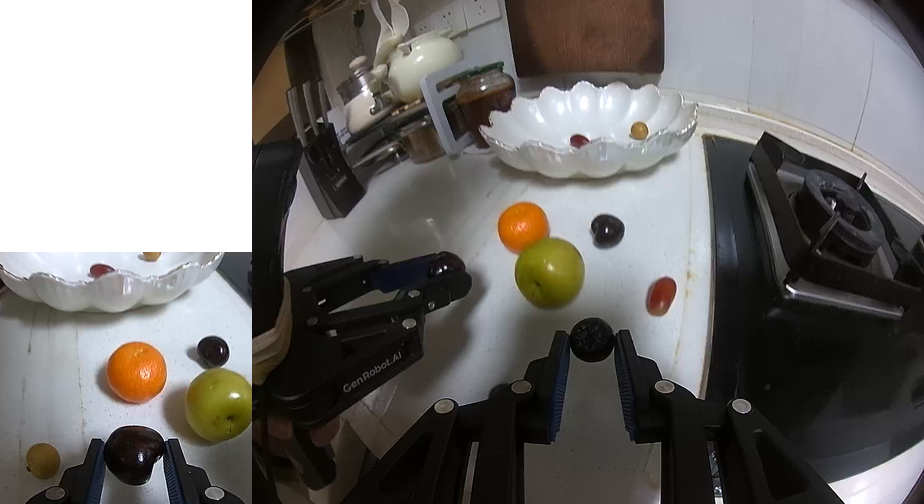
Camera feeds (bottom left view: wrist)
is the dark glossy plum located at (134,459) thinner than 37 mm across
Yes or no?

Yes

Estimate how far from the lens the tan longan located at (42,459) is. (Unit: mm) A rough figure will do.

145 mm

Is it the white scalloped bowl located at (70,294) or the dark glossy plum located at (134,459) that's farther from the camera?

The white scalloped bowl

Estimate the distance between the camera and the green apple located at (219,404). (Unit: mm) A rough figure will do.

146 mm

